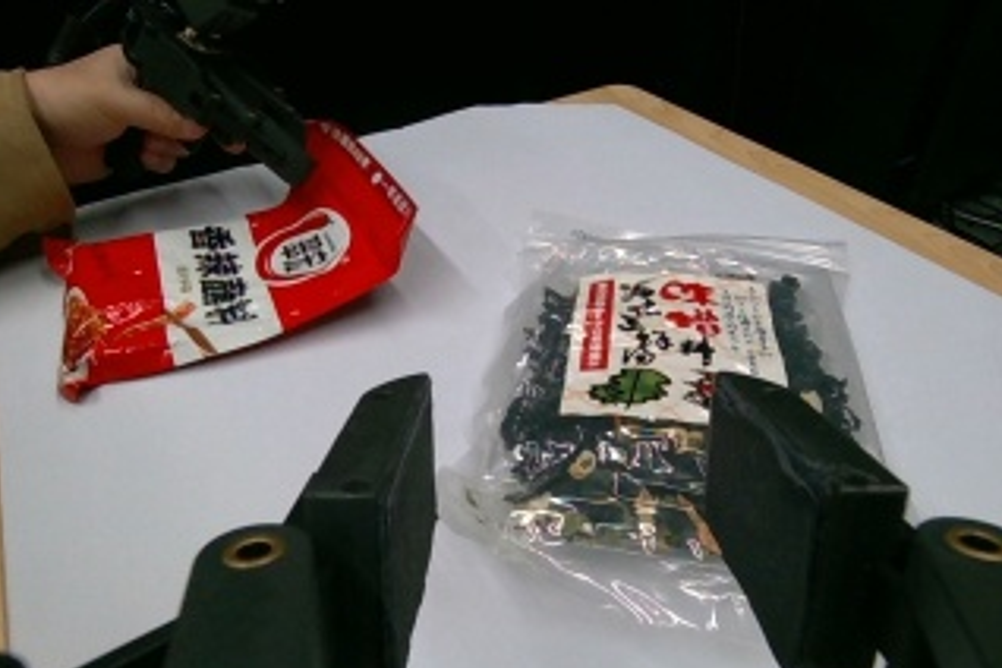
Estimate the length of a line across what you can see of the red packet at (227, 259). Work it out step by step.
Actual size ~ 19.7 cm
Edges: (65, 331), (394, 186)
Size in the image = sqrt((394 - 65)**2 + (331 - 186)**2) = 360 px
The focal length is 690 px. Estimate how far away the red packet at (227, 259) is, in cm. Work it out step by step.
Distance from the camera = focal length * actual size / size in the image = 690 * 19.7 / 360 = 37.8 cm
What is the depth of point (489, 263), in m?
0.429
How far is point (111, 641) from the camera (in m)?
0.252
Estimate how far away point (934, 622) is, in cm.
6.1
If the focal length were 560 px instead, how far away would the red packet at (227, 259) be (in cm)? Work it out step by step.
Distance from the camera = focal length * actual size / size in the image = 560 * 19.7 / 360 = 30.6 cm
